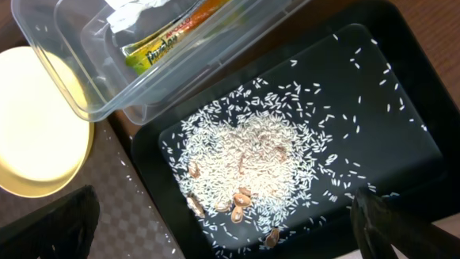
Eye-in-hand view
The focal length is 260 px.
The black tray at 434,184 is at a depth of 23.2 centimetres.
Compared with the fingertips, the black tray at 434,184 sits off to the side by 19.3 centimetres to the right.
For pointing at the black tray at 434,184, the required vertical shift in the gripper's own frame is down.
